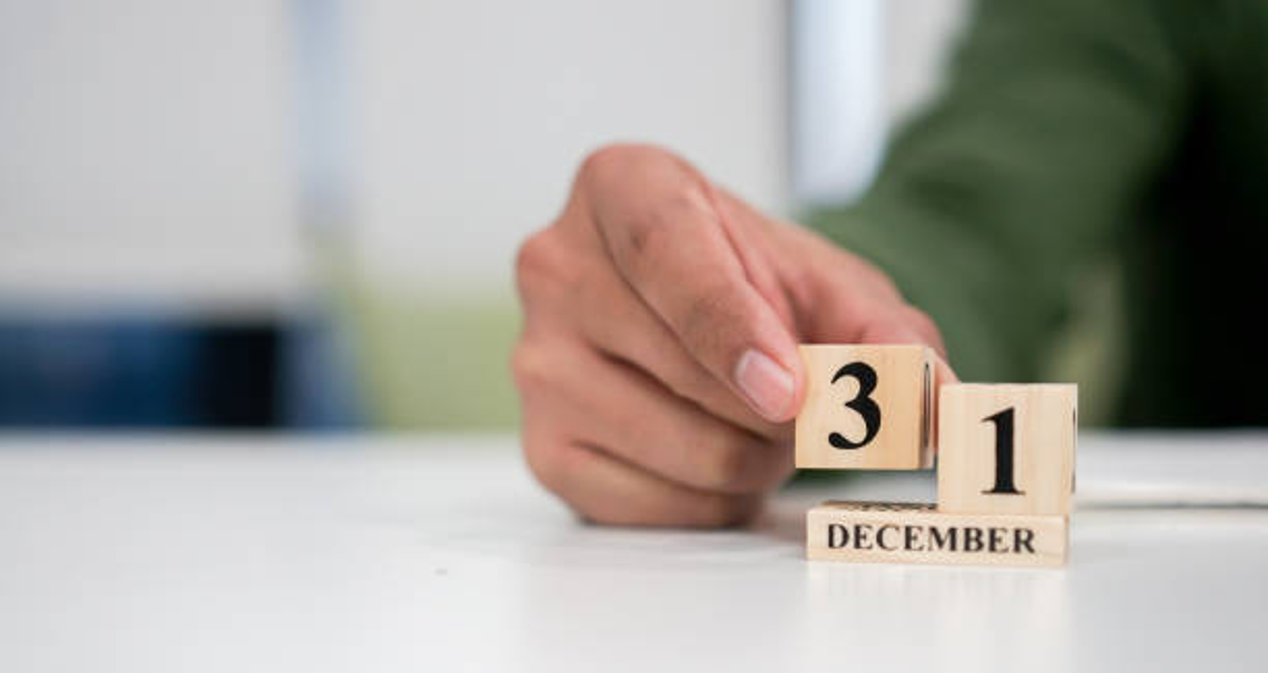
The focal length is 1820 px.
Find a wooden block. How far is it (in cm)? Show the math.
Pixel: (933, 535)
Endpoints: (807, 531), (1068, 541)
Span in pixels = √((1068 - 807)² + (541 - 531)²) = 261 px
Physical span ≈ 5.1 cm
Depth = focal length × physical span / span in pixels = 1820 × 5.1 / 261 = 35.6 cm
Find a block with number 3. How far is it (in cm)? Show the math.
Pixel: (867, 408)
Endpoints: (796, 429), (933, 388)
Span in pixels = √((933 - 796)² + (429 - 388)²) = 143 px
Physical span ≈ 2.9 cm
Depth = focal length × physical span / span in pixels = 1820 × 2.9 / 143 = 36.9 cm
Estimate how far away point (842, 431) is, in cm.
36.6
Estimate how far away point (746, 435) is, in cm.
39.7
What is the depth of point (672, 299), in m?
0.376
